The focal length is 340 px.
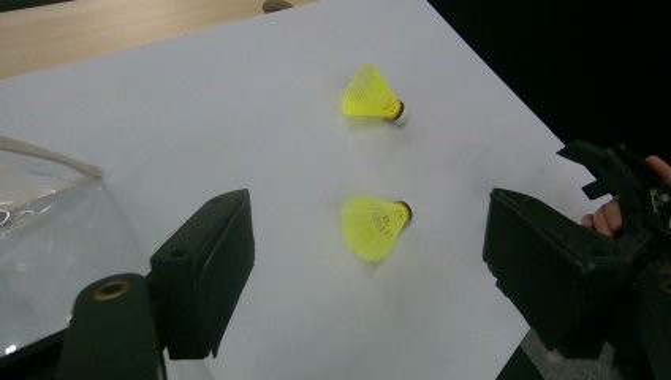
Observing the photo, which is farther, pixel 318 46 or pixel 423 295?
pixel 318 46

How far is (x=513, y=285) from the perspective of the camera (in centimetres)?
8.4

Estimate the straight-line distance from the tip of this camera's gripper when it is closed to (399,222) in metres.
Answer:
0.240

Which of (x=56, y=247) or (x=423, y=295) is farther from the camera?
(x=423, y=295)

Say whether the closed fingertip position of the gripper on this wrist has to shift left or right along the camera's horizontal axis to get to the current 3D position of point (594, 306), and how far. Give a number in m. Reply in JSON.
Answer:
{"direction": "right", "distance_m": 0.040}

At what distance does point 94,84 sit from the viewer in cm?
33.6

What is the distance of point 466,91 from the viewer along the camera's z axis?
1.685 ft

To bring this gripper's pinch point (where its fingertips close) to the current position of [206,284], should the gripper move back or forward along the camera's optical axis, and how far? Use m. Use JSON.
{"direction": "back", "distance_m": 0.043}

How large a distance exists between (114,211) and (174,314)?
0.278m

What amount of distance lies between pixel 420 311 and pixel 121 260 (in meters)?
0.277

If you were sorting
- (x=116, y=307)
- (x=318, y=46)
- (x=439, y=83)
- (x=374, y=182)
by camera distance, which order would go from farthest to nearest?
(x=439, y=83)
(x=318, y=46)
(x=374, y=182)
(x=116, y=307)

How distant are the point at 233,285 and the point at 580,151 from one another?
0.390 meters

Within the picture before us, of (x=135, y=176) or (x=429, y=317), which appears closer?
(x=135, y=176)

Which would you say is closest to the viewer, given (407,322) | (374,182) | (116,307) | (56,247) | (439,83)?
(116,307)

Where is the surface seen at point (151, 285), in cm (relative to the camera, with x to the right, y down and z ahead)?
(-3.6, 1.9, 6.7)

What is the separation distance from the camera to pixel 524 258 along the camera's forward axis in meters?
0.080

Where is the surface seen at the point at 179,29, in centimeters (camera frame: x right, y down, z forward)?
(-19.1, -19.6, 41.6)

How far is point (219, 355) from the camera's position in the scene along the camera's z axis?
0.904ft

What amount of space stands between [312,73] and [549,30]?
516 millimetres

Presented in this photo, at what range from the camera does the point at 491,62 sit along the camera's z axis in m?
0.596

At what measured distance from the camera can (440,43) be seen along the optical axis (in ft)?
1.786

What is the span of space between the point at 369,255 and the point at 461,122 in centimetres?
25.8

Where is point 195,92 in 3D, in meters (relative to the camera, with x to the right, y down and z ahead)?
(-0.151, -0.105, 0.369)

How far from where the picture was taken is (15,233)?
262 millimetres

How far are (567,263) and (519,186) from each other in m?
0.448

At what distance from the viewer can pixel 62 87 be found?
0.325m

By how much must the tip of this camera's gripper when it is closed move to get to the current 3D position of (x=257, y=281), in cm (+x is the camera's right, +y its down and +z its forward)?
(-8.1, 7.4, 19.6)
